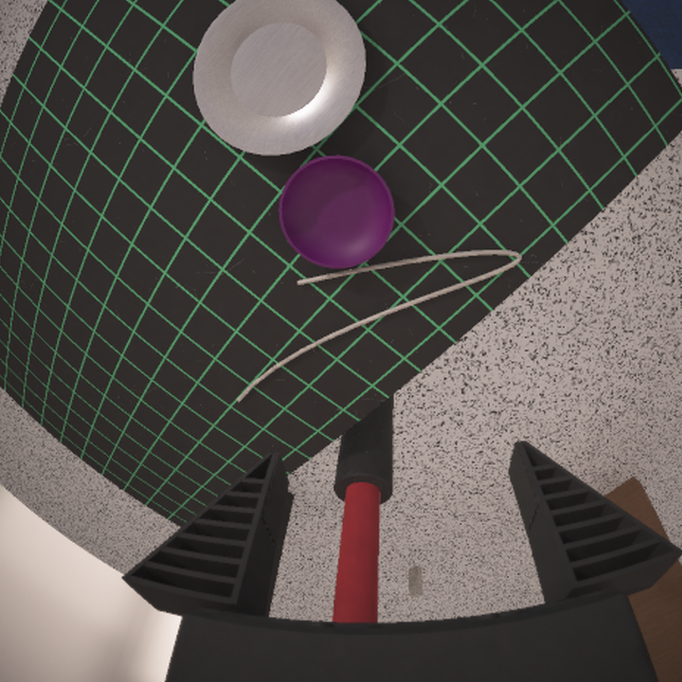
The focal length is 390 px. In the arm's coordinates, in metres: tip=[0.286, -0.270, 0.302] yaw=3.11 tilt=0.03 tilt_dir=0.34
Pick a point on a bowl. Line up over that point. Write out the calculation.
Bowl: at (337, 212)
Going straight down, the gripper lands at: (396, 226)
Gap right in the picture ≈ -0.058 m
Gap up in the picture ≈ 0.019 m
Picture right, in the arm's axes = (cos(yaw), sin(yaw)) = (cos(3.11), sin(3.11)) = (-1.000, 0.032)
Picture up, in the arm's axes = (-sin(yaw), cos(yaw)) = (-0.032, -1.000)
Move = gap right × picture right + gap up × picture up = -0.058 × (-1.000, 0.032) + 0.019 × (-0.032, -1.000) = (0.057, -0.021) m
Goal = tip + move = (0.286, -0.270) + (0.057, -0.021) = (0.343, -0.291) m
Length of the move = √(0.057² + (-0.021)²) = 0.061 m
Lined up already (within 0.02 m)? 0.061 ≥ 0.02, so no
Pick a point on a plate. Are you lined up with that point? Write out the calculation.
Plate: at (280, 69)
Going straight down, the gripper lands at: (396, 226)
Gap right in the picture ≈ -0.103 m
Gap up in the picture ≈ 0.166 m
Picture right, in the arm's axes = (cos(yaw), sin(yaw)) = (cos(3.11), sin(3.11)) = (-1.000, 0.032)
Picture up, in the arm's axes = (-sin(yaw), cos(yaw)) = (-0.032, -1.000)
Move = gap right × picture right + gap up × picture up = -0.103 × (-1.000, 0.032) + 0.166 × (-0.032, -1.000) = (0.098, -0.169) m
Goal = tip + move = (0.286, -0.270) + (0.098, -0.169) = (0.384, -0.439) m
Length of the move = √(0.098² + (-0.169)²) = 0.195 m
Lined up (within 0.02 m)? 0.195 ≥ 0.02, so no
